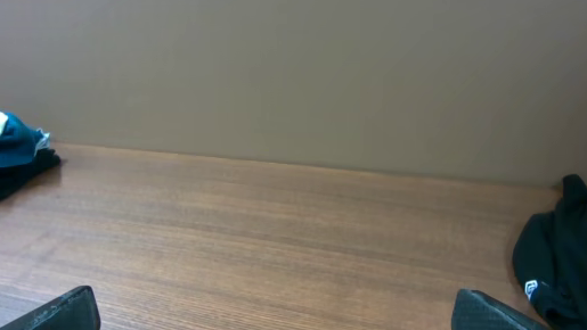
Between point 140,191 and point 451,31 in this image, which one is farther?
point 140,191

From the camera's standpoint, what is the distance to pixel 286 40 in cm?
56.5

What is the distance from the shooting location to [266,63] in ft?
1.929

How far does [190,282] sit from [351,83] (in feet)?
1.211

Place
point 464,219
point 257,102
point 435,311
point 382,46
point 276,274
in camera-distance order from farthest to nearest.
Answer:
point 257,102 > point 382,46 > point 464,219 > point 276,274 > point 435,311

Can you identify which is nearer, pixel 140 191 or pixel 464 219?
pixel 464 219

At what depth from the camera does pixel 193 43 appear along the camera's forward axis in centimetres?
60.3

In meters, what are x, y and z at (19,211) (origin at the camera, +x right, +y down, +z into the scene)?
(-0.382, 0.065, 0.501)

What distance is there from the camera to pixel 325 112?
1.966 feet

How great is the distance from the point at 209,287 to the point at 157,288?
52 millimetres

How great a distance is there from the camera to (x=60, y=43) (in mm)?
663

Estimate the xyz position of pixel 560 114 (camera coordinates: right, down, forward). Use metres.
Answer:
(0.371, -0.070, 0.521)

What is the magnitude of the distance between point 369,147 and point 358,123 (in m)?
0.045

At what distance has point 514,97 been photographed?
1.723ft

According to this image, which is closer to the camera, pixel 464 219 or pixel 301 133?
pixel 464 219

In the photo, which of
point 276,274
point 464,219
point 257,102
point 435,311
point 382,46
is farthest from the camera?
point 257,102

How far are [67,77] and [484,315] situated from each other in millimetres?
797

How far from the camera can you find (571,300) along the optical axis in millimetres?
343

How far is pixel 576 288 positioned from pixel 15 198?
2.327 ft

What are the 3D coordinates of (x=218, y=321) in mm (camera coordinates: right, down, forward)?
(-68, 143, 332)

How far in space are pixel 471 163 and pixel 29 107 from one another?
0.848 metres

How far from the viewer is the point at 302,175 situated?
0.608 meters

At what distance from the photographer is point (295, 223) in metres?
0.480
